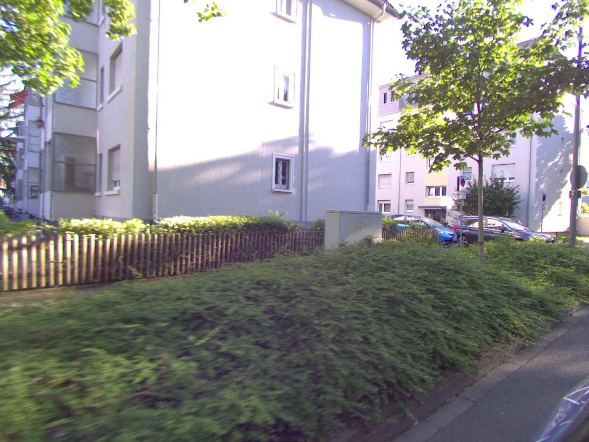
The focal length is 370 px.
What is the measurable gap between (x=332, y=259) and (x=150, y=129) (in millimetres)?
7685

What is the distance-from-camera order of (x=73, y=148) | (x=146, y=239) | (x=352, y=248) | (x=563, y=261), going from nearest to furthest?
(x=352, y=248)
(x=146, y=239)
(x=563, y=261)
(x=73, y=148)

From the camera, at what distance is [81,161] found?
43.8 feet

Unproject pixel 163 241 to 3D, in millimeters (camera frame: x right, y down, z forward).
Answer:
(-2530, 369, 6956)

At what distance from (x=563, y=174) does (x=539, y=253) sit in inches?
1193

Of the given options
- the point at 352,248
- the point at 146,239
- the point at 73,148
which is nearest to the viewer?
the point at 352,248

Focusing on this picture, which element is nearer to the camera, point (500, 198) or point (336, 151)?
point (336, 151)

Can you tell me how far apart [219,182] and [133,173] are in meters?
2.70

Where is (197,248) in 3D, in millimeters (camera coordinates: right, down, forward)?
(-2030, 547, 7584)

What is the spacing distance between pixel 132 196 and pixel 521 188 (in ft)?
98.8

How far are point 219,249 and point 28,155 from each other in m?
23.9

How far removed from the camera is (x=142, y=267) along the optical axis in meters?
6.69

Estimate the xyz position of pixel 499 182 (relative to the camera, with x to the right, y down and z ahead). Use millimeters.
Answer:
(15544, -2840, 28290)

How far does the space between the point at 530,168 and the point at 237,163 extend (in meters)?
26.8

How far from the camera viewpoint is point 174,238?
719 centimetres

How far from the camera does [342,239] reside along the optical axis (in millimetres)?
5689

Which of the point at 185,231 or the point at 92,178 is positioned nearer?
the point at 185,231

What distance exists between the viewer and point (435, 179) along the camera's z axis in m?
35.3

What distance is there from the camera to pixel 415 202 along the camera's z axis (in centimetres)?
3706

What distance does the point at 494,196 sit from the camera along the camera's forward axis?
93.5 feet

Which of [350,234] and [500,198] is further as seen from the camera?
[500,198]

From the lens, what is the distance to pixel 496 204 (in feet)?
90.7

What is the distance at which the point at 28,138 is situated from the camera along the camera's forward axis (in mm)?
24222
